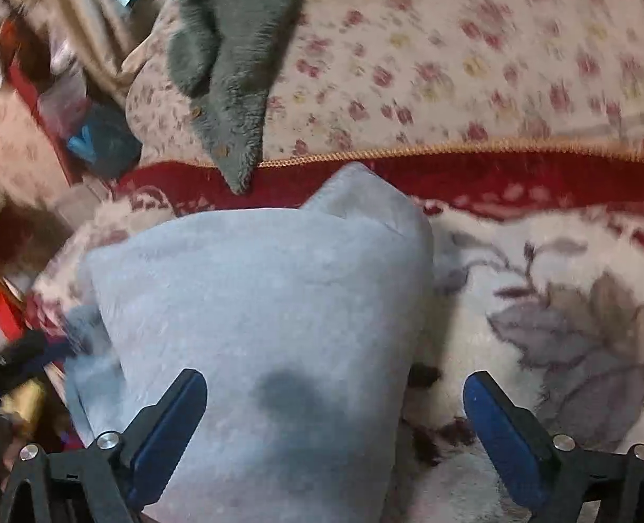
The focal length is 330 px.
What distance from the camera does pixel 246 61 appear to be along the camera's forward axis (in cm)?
42.9

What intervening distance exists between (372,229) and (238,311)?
8.7 centimetres

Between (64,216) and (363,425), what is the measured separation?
1700mm

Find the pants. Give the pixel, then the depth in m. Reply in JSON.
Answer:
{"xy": [275, 339], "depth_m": 0.149}

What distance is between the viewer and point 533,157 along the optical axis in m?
0.291

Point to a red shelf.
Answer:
(38, 89)

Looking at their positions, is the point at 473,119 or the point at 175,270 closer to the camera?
the point at 175,270

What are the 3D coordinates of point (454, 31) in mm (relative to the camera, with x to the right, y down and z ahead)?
(155, -280, 293)

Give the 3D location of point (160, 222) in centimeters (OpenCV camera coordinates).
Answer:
(-31.8, -7.9, 58.0)

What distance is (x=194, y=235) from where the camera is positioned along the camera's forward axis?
21.5 centimetres

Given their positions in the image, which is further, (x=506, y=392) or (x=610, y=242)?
(x=610, y=242)

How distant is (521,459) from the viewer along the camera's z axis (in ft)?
0.197

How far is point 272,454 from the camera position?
0.386 ft

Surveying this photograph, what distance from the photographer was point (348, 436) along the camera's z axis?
125mm

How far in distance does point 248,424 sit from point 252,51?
1.645 feet

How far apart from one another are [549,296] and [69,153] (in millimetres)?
1249

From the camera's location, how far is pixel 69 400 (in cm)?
18.5

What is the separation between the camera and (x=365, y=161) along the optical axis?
0.419 meters

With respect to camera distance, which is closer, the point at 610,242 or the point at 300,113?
the point at 610,242
